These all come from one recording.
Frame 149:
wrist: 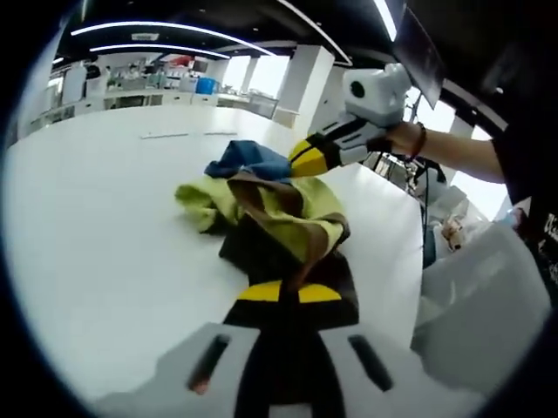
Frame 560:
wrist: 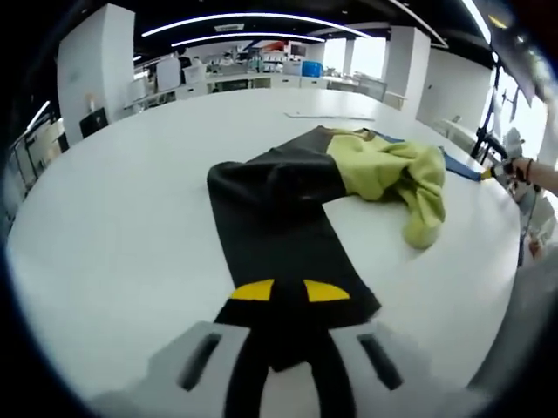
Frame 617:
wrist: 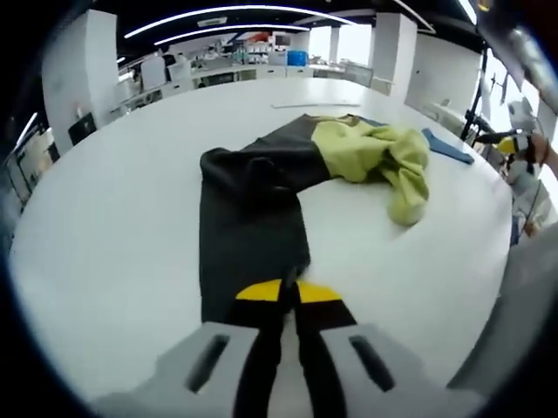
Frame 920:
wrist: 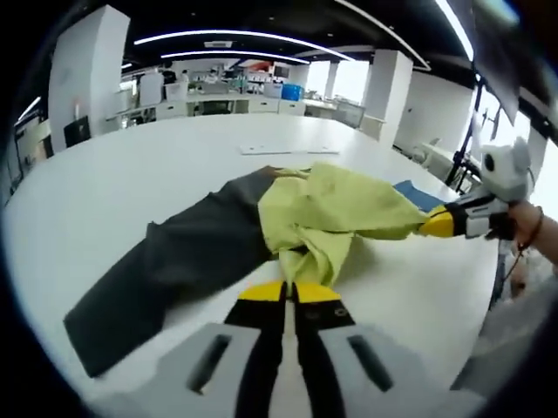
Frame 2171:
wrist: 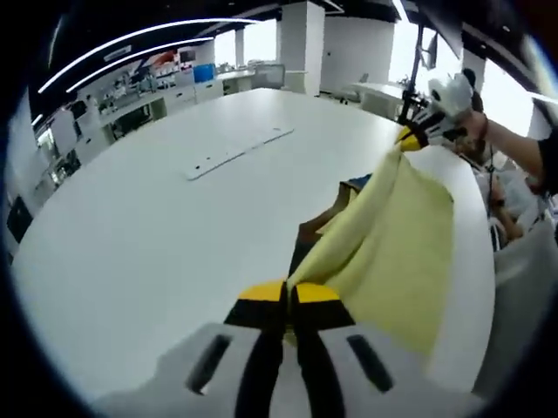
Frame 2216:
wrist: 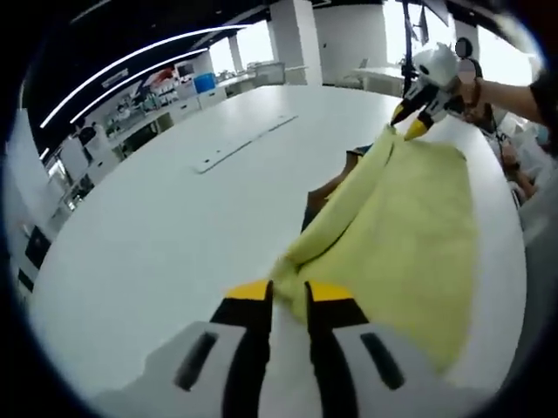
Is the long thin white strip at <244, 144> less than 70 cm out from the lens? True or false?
true
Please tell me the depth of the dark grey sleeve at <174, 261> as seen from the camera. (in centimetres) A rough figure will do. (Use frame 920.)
It's 16 cm away.
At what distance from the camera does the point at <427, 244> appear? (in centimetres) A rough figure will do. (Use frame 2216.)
Around 15 cm.
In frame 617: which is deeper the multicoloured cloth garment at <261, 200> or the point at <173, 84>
My answer is the point at <173, 84>.
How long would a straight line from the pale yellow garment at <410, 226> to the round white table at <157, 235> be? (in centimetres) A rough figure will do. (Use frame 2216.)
I'd say 32 cm.
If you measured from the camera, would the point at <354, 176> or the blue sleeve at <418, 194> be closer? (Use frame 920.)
The point at <354, 176> is closest.
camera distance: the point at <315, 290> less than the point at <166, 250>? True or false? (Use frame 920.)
true
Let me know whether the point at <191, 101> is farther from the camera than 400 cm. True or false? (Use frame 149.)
false
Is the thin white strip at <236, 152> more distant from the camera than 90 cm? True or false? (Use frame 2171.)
false
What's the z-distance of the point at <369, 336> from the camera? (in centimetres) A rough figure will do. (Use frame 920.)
5 cm.
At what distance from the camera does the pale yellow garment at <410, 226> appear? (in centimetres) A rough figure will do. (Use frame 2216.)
Roughly 17 cm from the viewpoint.
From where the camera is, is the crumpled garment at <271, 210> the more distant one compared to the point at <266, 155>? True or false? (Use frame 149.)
false
